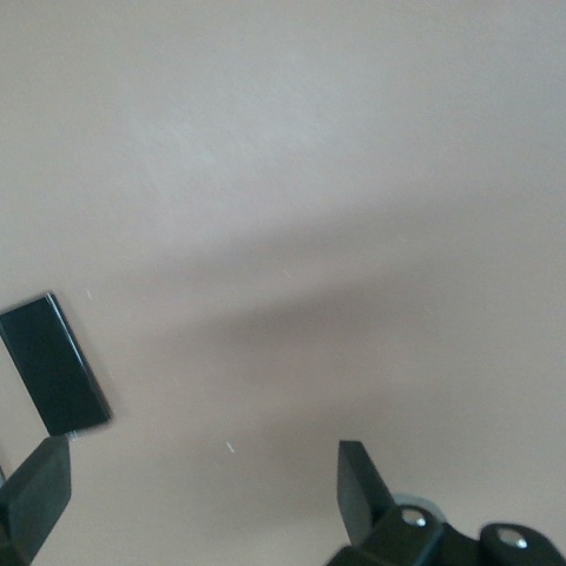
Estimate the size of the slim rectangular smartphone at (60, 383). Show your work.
Physical size ≈ 15.4 cm
Endpoints: (22, 304), (83, 429)
Apparent size = √((83 − 22)² + (429 − 304)²) = 139 px
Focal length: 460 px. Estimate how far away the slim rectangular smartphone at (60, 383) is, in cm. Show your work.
Depth = focal length × physical size ÷ apparent size = 460 × 15.4 ÷ 139 = 51.0 cm
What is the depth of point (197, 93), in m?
0.431
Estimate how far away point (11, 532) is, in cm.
11.3
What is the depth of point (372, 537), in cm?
10.0
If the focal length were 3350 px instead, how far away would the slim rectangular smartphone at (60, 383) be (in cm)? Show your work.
Depth = focal length × physical size ÷ apparent size = 3350 × 15.4 ÷ 139 = 371.2 cm
